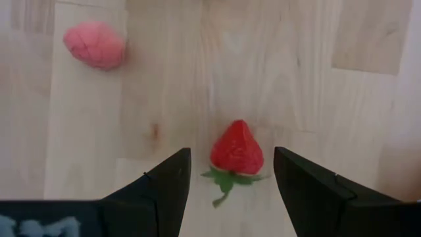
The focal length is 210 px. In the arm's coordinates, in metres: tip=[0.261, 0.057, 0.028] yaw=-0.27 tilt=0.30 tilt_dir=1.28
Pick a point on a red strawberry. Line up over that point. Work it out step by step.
Red strawberry: at (237, 148)
Spot straight below the gripper: (230, 151)
Offset right in the image ~ 0.004 m
Offset up in the image ~ 0.002 m
Image right, in the arm's axes = (cos(yaw), sin(yaw)) = (cos(-0.27), sin(-0.27)) = (0.964, -0.267)
Image up, in the arm's axes = (-sin(yaw), cos(yaw)) = (0.267, 0.964)
Move = offset right * image right + offset up * image up = 0.004 * (0.964, -0.267) + 0.002 * (0.267, 0.964) = (0.004, 0.001) m
Goal = tip + move = (0.261, 0.057) + (0.004, 0.001) = (0.265, 0.058) m
Distance to move = sqrt(0.004**2 + 0.001**2) = 0.004 m
Lined up before moving (within 0.02 m)? 0.004 < 0.02, so yes
